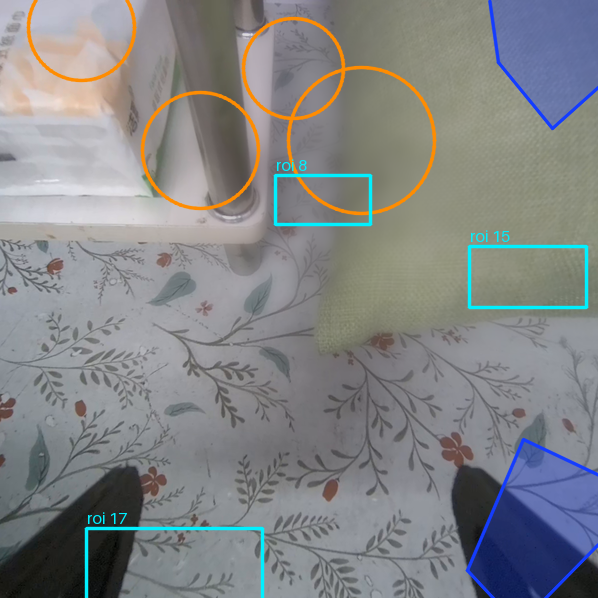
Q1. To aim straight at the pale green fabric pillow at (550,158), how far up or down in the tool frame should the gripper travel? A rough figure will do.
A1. Approximately 7cm up.

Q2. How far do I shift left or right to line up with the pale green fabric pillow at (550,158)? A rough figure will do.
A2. 11cm right.

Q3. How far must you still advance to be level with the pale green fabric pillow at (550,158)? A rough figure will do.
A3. About 9cm along the axis.

